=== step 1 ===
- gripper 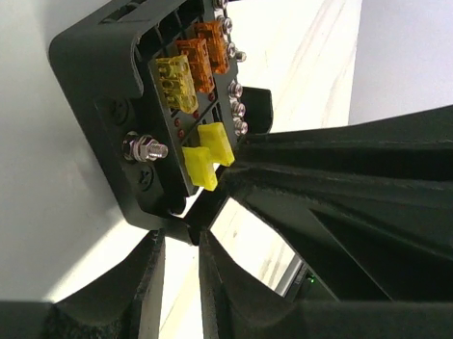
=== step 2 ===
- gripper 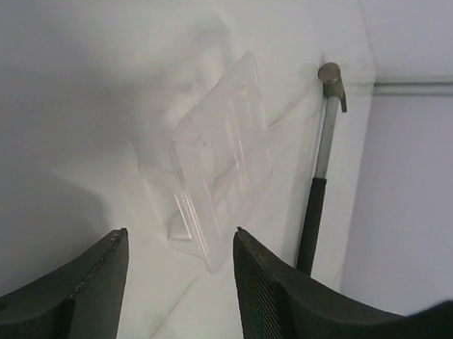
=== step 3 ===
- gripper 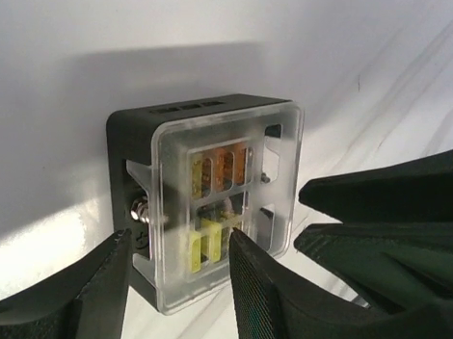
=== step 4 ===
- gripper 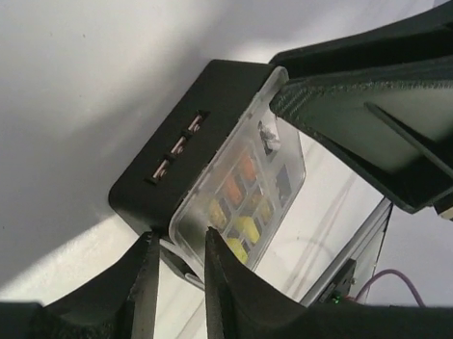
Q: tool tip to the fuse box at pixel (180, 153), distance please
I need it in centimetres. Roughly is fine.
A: 3 cm.
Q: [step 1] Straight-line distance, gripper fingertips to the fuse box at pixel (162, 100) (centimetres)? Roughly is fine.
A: 6 cm.
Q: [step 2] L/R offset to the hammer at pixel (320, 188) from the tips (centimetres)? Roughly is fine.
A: 15 cm to the right.
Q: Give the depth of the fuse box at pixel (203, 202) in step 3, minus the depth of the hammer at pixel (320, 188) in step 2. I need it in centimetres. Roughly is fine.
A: -23 cm.
